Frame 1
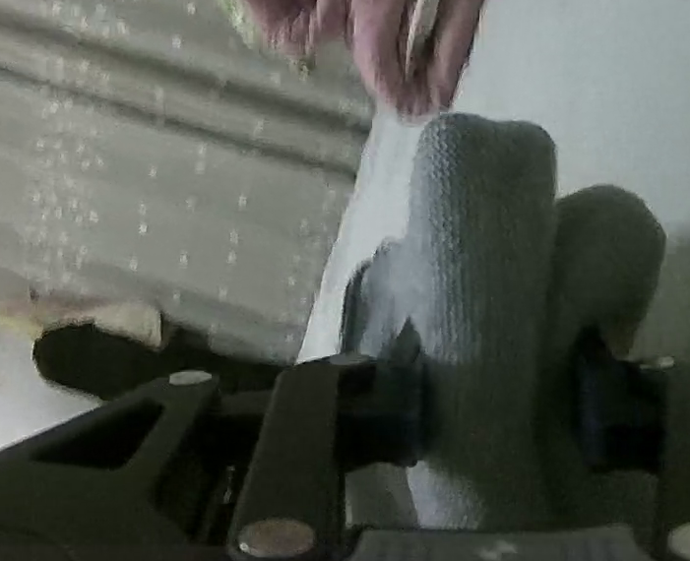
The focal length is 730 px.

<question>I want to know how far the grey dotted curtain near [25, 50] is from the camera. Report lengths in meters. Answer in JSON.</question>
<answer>{"value_m": 2.31}</answer>
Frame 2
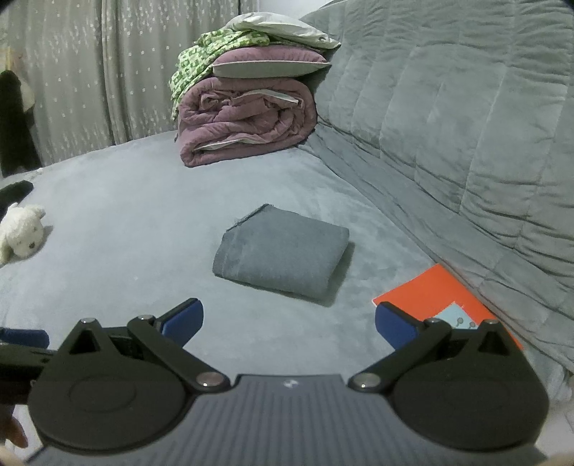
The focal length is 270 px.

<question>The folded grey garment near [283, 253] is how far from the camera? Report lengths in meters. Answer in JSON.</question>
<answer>{"value_m": 0.41}</answer>
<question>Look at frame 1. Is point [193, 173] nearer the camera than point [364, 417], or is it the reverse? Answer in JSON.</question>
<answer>{"value": "point [364, 417]"}</answer>
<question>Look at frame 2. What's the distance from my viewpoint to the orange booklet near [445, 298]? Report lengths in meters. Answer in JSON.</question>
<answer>{"value_m": 0.36}</answer>
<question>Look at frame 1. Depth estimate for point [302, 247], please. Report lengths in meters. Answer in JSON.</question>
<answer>{"value_m": 2.64}</answer>
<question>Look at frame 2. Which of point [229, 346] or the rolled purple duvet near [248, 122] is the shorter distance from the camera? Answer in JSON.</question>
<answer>{"value": "point [229, 346]"}</answer>
